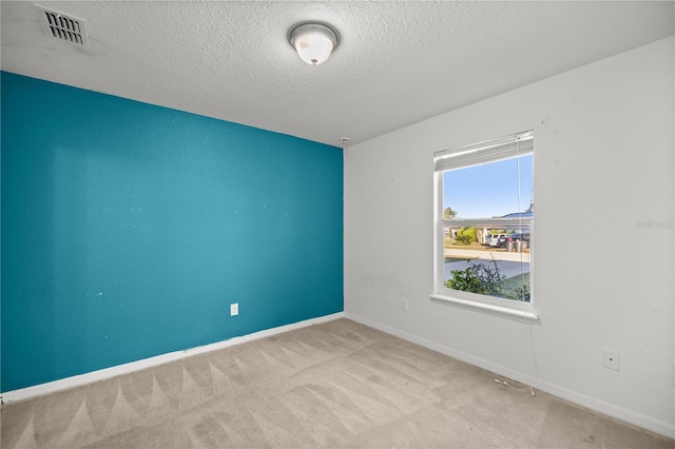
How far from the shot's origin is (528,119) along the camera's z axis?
2459mm

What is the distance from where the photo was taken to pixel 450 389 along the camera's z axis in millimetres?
2389

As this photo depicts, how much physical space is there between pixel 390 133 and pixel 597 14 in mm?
2153

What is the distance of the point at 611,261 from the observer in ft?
6.78

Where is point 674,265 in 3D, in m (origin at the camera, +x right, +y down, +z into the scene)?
(2.07, 0.25, 1.83)

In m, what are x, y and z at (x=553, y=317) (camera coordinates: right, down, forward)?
(1.68, 0.73, 2.33)

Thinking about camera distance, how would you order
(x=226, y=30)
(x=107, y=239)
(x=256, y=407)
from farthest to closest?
1. (x=107, y=239)
2. (x=256, y=407)
3. (x=226, y=30)

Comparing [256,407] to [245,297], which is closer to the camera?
[256,407]

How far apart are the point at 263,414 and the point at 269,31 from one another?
2.50m

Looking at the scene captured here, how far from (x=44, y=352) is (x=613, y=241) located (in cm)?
431

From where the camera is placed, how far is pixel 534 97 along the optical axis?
2426 millimetres

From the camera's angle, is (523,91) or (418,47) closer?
(418,47)

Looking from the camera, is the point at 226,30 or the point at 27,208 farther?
the point at 27,208

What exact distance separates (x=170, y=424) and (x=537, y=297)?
2.87 m

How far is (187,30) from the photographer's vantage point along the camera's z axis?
5.84 feet

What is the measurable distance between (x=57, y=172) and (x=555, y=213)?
3980 mm

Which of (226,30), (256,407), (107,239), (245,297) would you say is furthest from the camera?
(245,297)

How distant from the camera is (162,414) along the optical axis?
207 cm

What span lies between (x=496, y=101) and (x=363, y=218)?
6.63 ft

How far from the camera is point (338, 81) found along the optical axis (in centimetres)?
239

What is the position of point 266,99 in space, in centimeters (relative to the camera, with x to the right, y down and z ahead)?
(-65, -114, 273)

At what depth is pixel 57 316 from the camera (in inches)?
94.4

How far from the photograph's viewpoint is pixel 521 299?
2.58 metres
